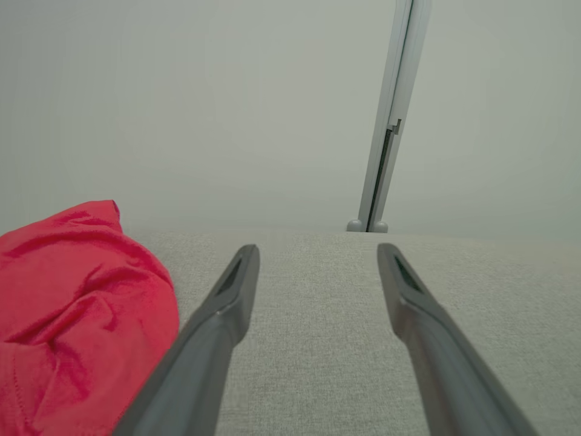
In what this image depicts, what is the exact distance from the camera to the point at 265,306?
27.5cm

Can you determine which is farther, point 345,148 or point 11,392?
point 345,148

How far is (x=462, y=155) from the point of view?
0.689m

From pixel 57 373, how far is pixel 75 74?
2.123 ft

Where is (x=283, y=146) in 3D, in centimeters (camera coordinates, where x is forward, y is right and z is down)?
(68.7, -1.3, -16.1)

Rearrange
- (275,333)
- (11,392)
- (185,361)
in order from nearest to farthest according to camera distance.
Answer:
(185,361)
(11,392)
(275,333)

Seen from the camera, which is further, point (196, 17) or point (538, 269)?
point (196, 17)

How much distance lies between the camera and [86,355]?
0.628 feet

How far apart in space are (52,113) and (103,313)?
0.620 meters

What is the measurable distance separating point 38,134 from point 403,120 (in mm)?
788

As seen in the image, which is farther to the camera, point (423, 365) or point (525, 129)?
point (525, 129)

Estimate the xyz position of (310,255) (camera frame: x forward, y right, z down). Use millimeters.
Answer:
(365, 25, 47)

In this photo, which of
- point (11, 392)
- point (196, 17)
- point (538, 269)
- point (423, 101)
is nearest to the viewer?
point (11, 392)

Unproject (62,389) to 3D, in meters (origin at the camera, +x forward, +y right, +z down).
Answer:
(0.168, -0.125, 0.094)

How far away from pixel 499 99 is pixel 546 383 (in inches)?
25.62

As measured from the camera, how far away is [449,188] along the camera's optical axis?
72.5 cm

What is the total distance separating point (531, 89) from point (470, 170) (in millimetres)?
217

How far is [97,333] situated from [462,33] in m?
0.761

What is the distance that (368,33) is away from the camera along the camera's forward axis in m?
0.588

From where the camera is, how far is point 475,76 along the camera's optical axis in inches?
24.15

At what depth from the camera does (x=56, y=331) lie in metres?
0.217

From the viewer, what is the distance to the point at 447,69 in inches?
24.00

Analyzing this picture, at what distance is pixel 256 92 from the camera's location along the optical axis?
2.099 feet
